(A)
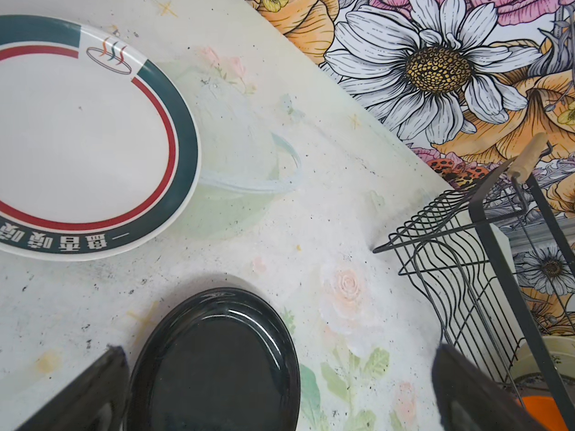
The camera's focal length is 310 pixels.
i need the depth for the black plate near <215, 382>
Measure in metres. roughly 0.262m
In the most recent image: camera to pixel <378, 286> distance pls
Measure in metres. roughly 0.442m
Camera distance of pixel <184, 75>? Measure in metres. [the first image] roughly 0.337m
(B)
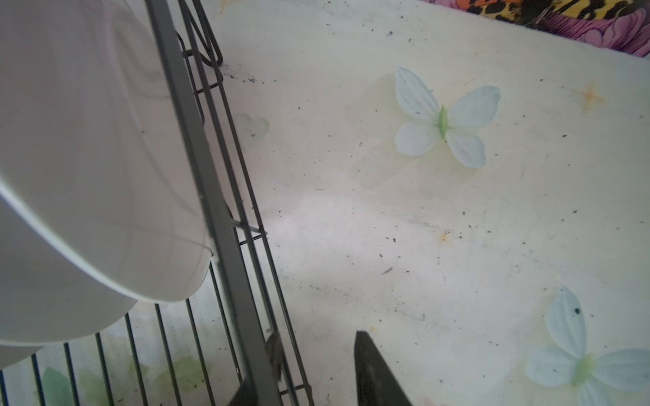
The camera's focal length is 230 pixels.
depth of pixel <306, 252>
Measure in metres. roughly 0.212m
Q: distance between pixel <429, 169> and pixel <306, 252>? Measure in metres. roughly 0.139m
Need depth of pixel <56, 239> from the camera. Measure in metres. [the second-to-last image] roughly 0.196m
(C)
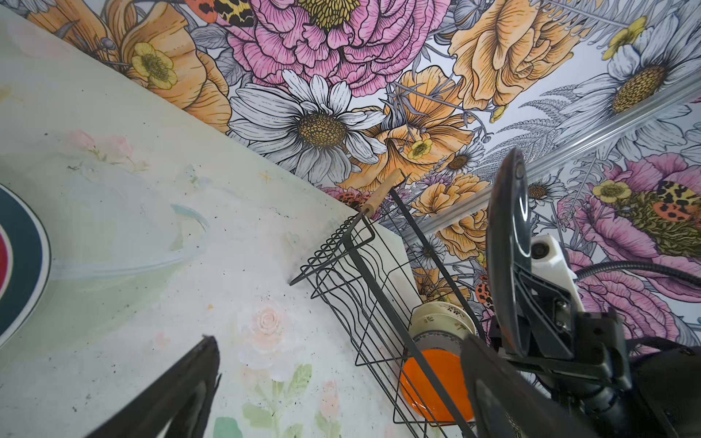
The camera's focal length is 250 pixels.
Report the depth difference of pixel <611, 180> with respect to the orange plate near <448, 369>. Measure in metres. roughly 0.153m
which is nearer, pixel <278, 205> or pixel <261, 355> pixel <261, 355>
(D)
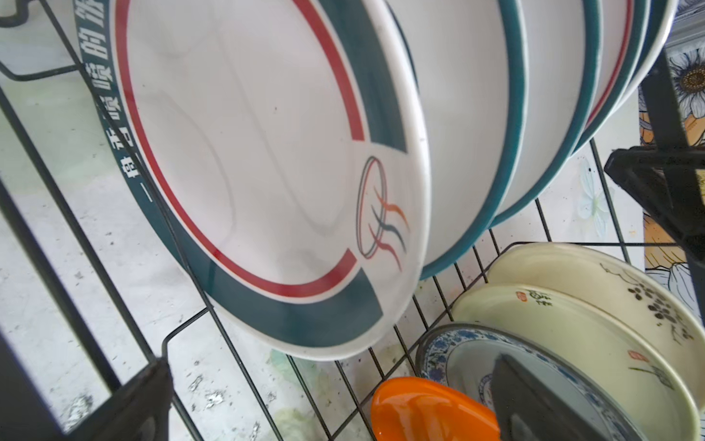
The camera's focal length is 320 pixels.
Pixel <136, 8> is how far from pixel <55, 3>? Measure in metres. roughly 0.111m
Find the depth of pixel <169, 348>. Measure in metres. roughly 0.195m
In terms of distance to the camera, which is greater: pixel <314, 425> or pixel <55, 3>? pixel <314, 425>
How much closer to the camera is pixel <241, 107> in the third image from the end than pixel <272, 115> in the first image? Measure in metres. 0.181m
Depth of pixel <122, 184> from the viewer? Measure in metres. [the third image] roughly 0.310m
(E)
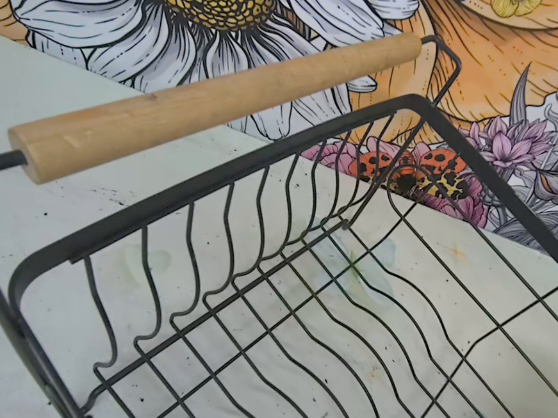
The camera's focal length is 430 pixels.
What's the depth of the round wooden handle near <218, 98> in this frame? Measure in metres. roughly 0.204m
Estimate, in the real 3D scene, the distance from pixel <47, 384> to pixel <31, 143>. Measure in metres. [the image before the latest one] roughly 0.117m
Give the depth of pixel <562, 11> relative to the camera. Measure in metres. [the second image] roughly 0.228m
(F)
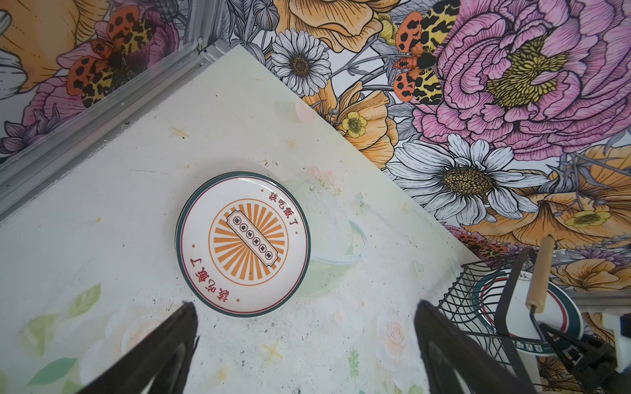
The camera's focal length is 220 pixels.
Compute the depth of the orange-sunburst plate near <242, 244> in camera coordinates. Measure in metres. roughly 0.304m
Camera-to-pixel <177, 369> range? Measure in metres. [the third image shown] roughly 0.073m
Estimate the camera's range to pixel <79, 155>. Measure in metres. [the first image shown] roughly 0.226m
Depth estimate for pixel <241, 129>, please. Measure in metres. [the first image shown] roughly 0.367m
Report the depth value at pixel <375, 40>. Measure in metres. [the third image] roughly 0.404m
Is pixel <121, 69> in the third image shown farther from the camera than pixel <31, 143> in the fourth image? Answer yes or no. yes
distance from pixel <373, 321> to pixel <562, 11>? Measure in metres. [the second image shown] roughly 0.341m
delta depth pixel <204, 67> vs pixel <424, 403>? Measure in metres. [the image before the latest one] roughly 0.090m
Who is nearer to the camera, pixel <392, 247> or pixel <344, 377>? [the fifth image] pixel <344, 377>
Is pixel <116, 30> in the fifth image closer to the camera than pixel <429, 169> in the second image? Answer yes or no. no
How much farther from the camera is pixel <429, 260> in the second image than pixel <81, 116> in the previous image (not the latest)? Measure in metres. 0.040m
